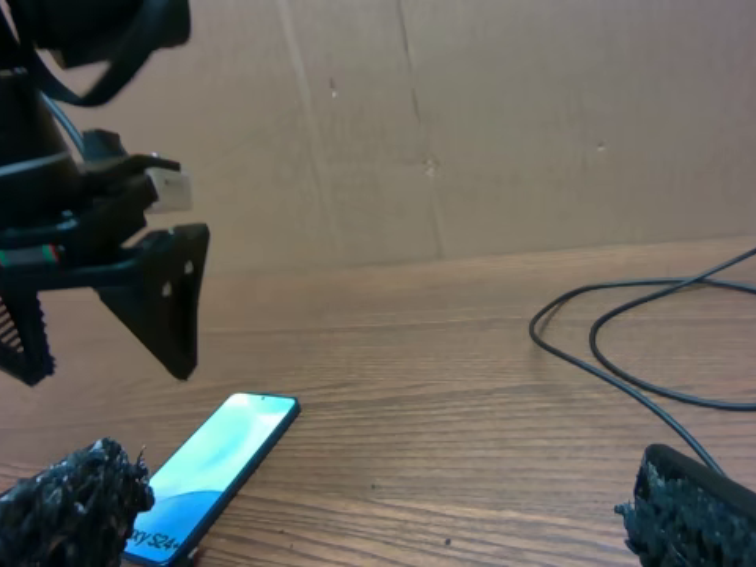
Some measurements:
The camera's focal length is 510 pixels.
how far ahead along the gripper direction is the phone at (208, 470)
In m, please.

0.21 metres

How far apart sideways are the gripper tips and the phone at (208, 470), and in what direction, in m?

left by 0.13 metres

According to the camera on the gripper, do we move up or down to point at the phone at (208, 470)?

down

